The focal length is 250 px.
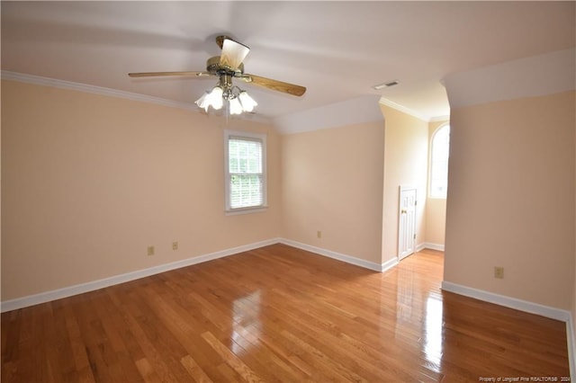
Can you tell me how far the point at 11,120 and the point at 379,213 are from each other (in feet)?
13.9

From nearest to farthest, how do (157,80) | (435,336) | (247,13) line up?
(247,13)
(435,336)
(157,80)

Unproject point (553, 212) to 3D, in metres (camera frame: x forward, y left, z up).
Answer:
(2.32, -2.45, -0.20)

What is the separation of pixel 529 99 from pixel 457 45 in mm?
1130

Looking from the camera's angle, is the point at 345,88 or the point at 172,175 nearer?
the point at 345,88

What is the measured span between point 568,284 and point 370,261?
1911mm

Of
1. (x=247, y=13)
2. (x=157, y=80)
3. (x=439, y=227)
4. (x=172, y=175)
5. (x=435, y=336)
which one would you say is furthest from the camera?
(x=439, y=227)

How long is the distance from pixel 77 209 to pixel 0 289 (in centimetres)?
95

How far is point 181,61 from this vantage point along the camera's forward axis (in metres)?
2.24

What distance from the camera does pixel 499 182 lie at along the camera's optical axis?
2.59 meters

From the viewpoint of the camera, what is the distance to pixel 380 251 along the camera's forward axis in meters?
3.52

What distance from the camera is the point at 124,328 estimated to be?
7.29 ft

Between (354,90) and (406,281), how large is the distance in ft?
8.10

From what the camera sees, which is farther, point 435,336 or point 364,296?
point 364,296

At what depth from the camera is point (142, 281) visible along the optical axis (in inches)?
125

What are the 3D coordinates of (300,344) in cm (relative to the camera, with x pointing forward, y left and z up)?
(200, -10, -122)

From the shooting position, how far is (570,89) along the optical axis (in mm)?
2201

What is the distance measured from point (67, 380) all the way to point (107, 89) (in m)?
2.81

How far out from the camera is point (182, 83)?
2.79 metres

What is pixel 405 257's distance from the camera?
4051 mm

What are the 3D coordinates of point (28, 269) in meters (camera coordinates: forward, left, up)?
(2.59, 2.68, -0.80)

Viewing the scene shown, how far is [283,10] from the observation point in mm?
1537
